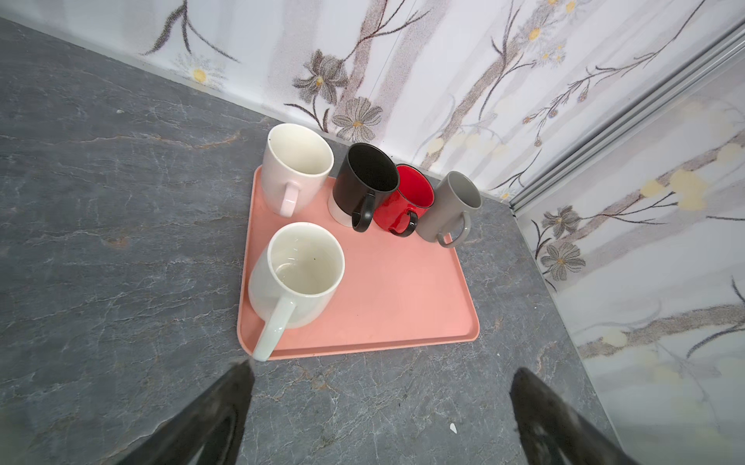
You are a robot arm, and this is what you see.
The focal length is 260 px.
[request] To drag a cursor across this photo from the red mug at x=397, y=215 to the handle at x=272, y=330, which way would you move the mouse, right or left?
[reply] left
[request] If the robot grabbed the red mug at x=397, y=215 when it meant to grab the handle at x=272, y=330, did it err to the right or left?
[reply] right
